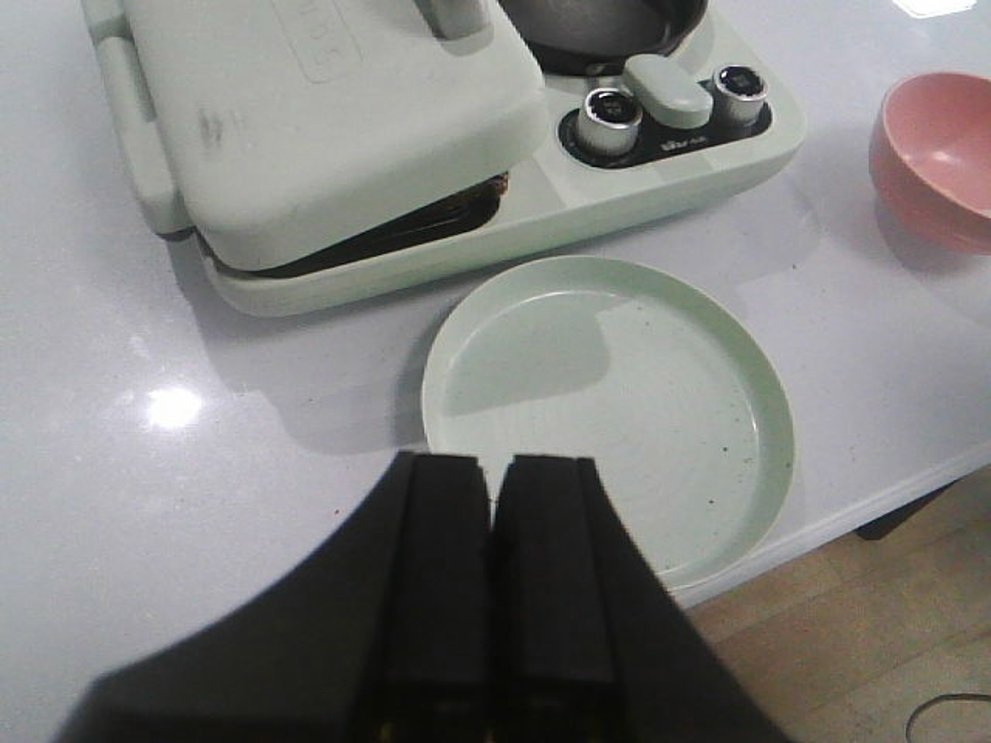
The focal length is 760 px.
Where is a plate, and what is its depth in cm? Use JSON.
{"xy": [604, 359], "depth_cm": 40.8}
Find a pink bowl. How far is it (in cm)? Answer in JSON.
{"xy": [931, 140], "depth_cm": 50.8}
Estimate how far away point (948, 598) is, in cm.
115.6
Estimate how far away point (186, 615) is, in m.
0.32
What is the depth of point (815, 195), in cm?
50.0
